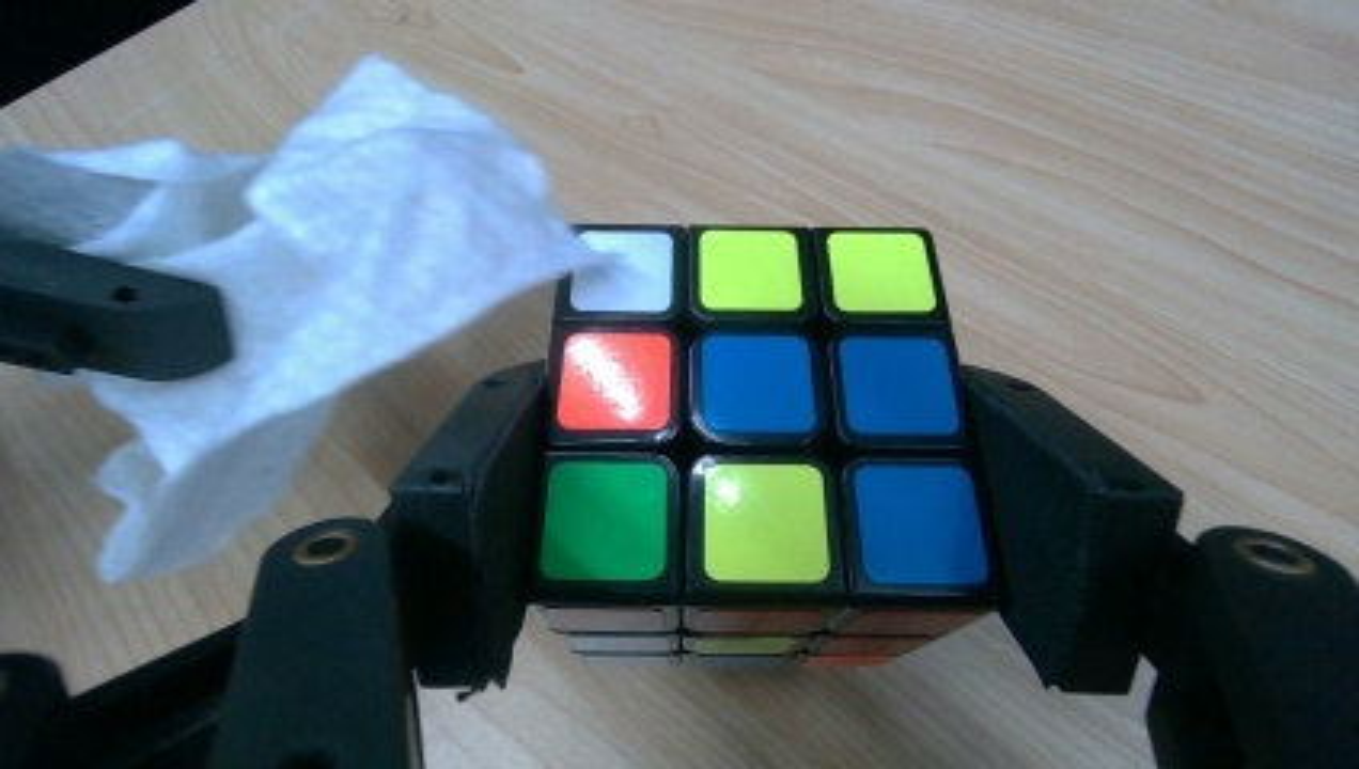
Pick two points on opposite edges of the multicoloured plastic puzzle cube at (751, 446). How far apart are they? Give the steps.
Real size ≈ 4.7 cm
Edge pixels: (552, 446), (972, 446)
Size in the image = 972 - 552 = 420 px
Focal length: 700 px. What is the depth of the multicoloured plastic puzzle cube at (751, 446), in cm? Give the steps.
Depth = focal length * real size / size in the image = 700 * 4.7 / 420 = 7.8 cm
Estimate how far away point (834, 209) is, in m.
0.228
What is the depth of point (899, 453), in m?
0.078
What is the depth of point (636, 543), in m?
0.074
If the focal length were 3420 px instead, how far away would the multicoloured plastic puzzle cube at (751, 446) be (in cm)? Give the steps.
Depth = focal length * real size / size in the image = 3420 * 4.7 / 420 = 38.3 cm
